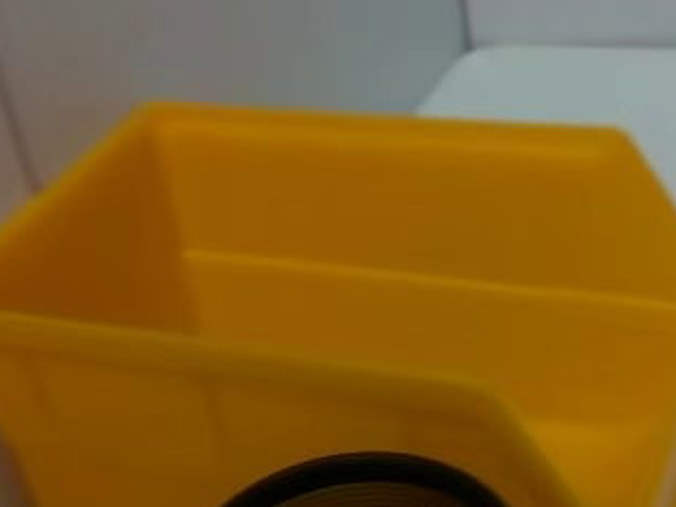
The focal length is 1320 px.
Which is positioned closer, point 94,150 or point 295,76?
point 94,150

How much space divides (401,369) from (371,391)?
11mm

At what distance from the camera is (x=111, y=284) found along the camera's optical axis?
0.470 m

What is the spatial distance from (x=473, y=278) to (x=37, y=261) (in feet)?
0.490

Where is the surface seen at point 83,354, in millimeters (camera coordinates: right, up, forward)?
(-72, -29, 378)

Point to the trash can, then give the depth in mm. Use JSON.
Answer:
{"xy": [362, 319], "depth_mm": 494}

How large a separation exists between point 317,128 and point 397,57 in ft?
0.841

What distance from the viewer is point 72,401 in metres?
0.399

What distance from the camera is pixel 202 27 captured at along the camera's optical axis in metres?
0.533

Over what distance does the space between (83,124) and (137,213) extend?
38 millimetres

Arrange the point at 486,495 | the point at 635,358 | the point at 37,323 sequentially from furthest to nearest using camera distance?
1. the point at 635,358
2. the point at 37,323
3. the point at 486,495

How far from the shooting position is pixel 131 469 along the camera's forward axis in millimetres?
408

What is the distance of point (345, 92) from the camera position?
658 millimetres

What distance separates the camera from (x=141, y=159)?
1.588 feet

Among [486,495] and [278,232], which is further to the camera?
[278,232]

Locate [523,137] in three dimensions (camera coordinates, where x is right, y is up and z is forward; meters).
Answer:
(0.061, 0.038, 0.435)

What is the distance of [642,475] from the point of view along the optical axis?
373mm

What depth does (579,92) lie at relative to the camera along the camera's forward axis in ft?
2.401
